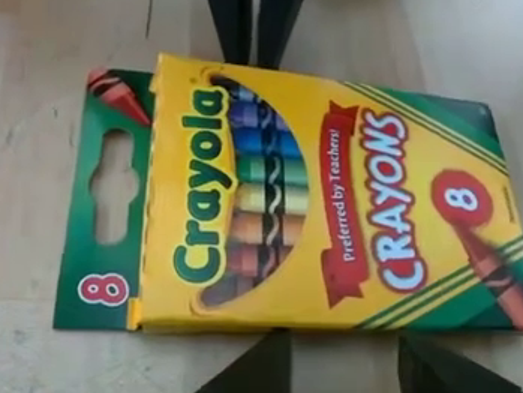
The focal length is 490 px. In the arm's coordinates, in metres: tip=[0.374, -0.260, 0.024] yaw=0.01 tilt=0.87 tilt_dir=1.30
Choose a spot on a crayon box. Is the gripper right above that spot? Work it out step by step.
Crayon box: at (331, 222)
Where the gripper would land: (335, 356)
Error right in the picture ≈ -0.006 m
Error up in the picture ≈ 0.027 m
Picture right, in the arm's axes = (cos(yaw), sin(yaw)) = (cos(0.01), sin(0.01)) = (1.000, 0.010)
Picture up, in the arm's axes = (-sin(yaw), cos(yaw)) = (-0.010, 1.000)
Move = error right × picture right + error up × picture up = -0.006 × (1.000, 0.010) + 0.027 × (-0.010, 1.000) = (-0.006, 0.027) m
Goal = tip + move = (0.374, -0.260) + (-0.006, 0.027) = (0.368, -0.233) m
Distance to move = √((-0.006)² + 0.027²) = 0.028 m
Lined up (within 0.02 m)? 0.028 ≥ 0.02, so no
